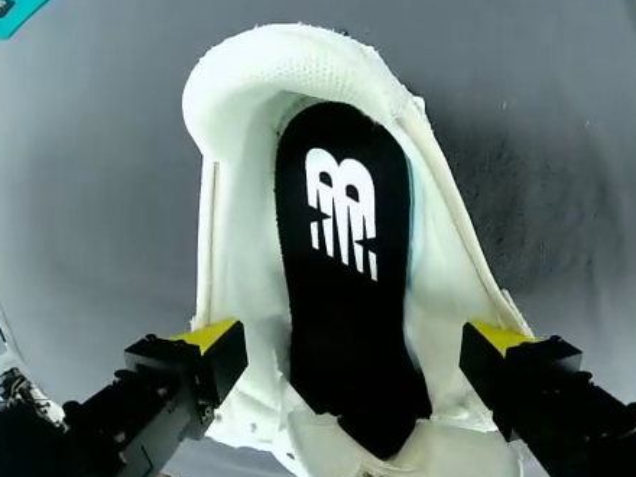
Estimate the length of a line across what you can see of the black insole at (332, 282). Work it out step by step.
Physical size: about 5.5 cm
Opposite edges: (288, 286), (405, 276)
Size in the image = sqrt((405 - 288)^2 + (286 - 276)^2) = 117 px
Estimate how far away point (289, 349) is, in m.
0.145
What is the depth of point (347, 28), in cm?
14.8
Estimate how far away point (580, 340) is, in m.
0.184
